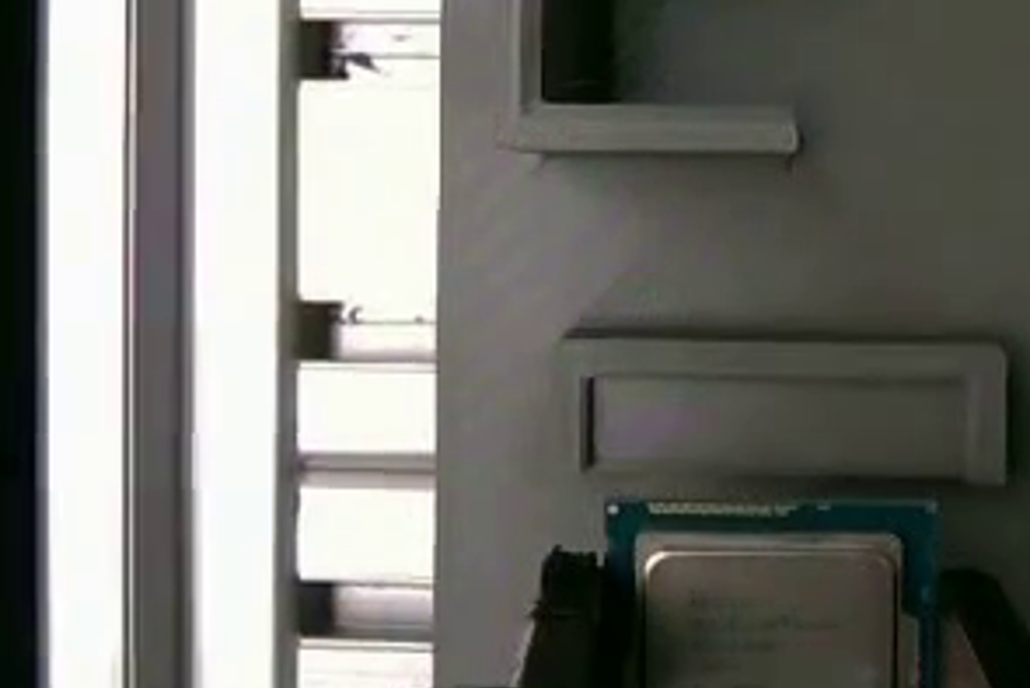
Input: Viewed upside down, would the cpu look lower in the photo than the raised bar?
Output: No
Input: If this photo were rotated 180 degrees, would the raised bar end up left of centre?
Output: Yes
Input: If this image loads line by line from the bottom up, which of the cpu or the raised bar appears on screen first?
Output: The cpu
